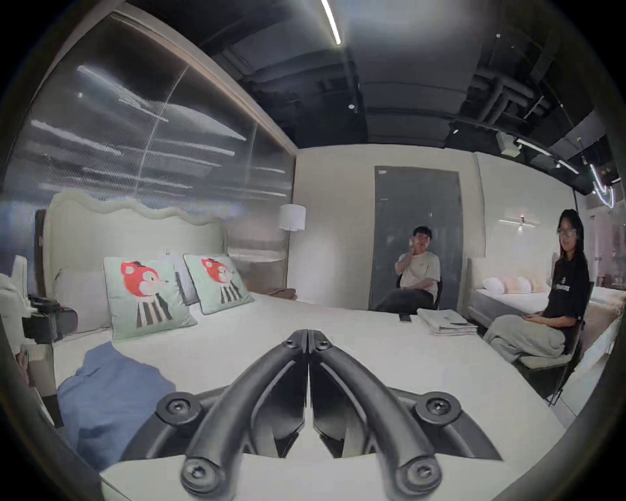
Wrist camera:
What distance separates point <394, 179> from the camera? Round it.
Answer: 9 ft.
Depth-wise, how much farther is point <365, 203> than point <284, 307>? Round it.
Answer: 5 ft.
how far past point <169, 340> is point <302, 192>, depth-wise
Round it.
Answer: 8 ft.
